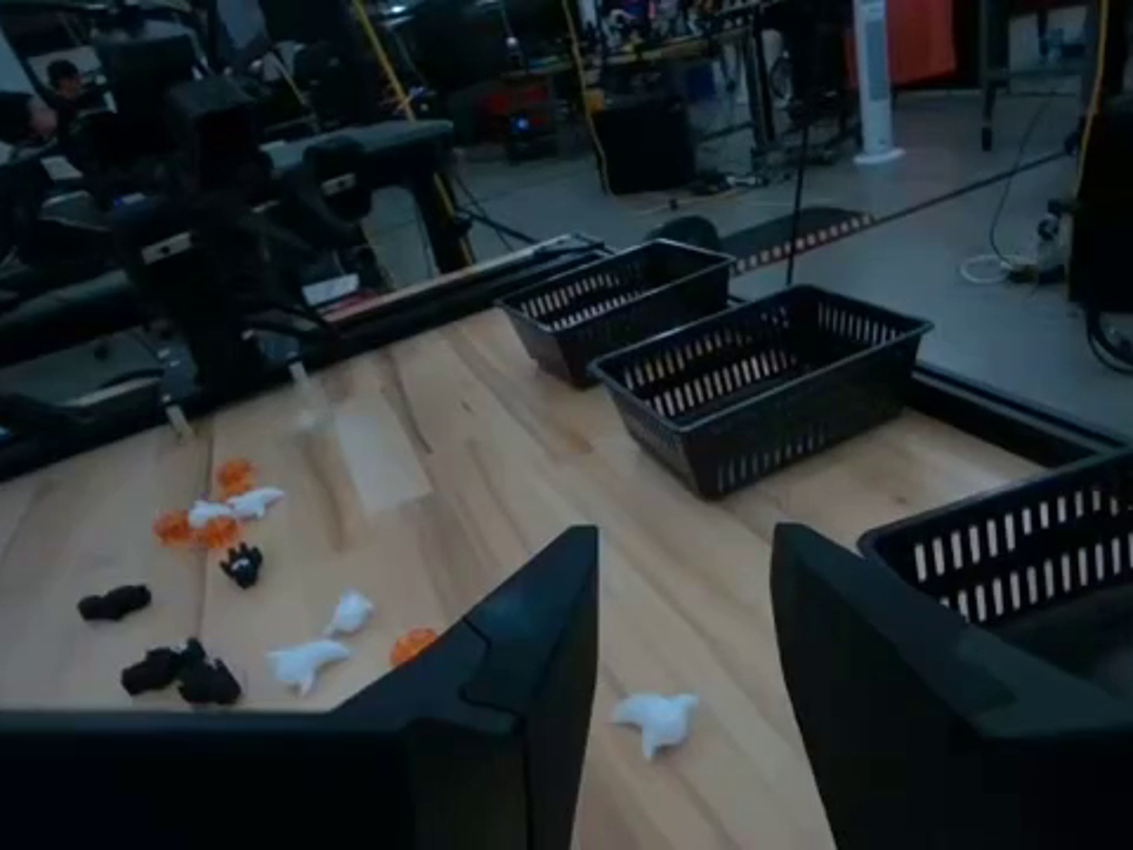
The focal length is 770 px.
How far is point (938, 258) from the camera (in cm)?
273.9
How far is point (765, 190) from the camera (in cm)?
391.5
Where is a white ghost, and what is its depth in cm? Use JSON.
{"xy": [655, 711], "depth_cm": 28.0}
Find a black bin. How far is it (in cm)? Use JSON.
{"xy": [770, 409], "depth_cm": 37.0}
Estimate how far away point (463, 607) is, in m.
0.360
